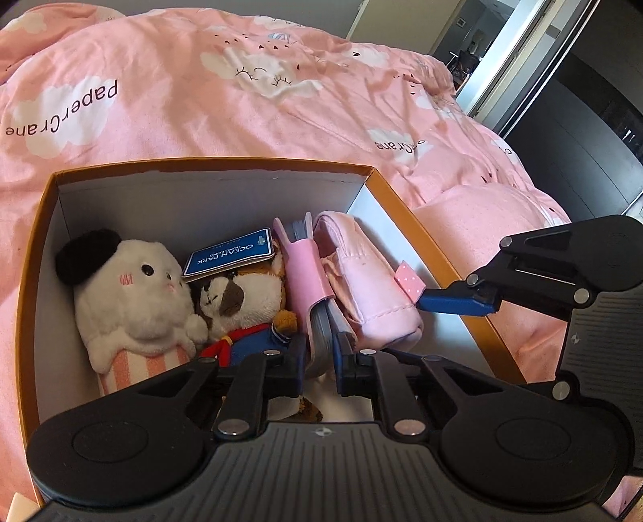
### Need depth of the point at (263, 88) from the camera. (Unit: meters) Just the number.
0.40

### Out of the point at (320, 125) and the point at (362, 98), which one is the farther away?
point at (362, 98)

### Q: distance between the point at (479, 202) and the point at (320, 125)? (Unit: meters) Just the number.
0.25

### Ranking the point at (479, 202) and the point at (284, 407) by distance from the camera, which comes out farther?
point at (479, 202)

